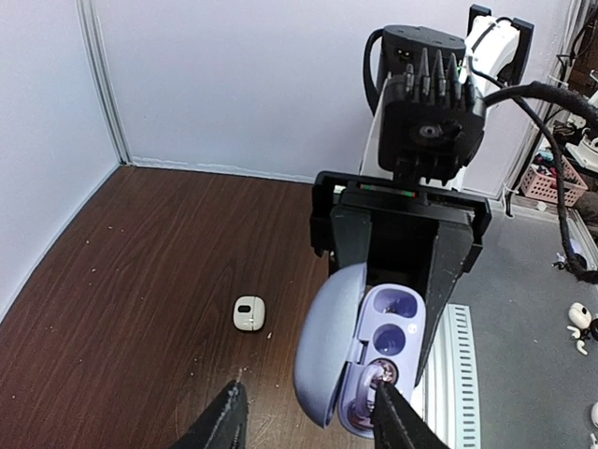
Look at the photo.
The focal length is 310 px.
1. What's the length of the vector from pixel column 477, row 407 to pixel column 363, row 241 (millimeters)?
383 millimeters.
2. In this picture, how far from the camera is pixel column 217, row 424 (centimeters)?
6.6 centimeters.
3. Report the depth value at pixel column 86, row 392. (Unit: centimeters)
34.2 centimeters.
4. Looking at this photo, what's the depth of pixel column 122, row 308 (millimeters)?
449 millimeters.
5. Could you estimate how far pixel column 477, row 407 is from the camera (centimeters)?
35.1 centimeters.
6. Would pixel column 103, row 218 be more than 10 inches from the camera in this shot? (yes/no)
Yes.
